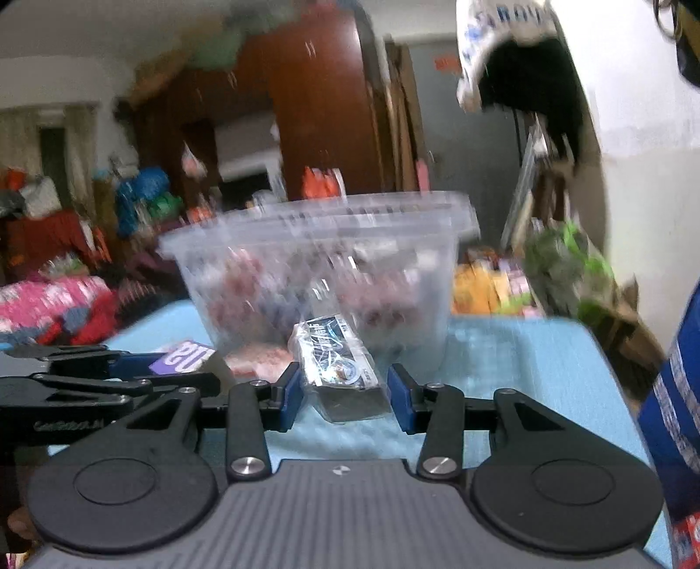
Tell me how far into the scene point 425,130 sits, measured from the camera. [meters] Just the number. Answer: 2.28
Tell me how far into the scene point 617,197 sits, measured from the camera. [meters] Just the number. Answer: 0.69
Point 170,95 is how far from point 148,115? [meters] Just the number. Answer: 0.40
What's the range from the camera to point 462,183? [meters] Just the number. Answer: 2.35
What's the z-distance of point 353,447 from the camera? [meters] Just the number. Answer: 0.18
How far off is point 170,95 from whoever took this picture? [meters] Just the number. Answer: 2.49
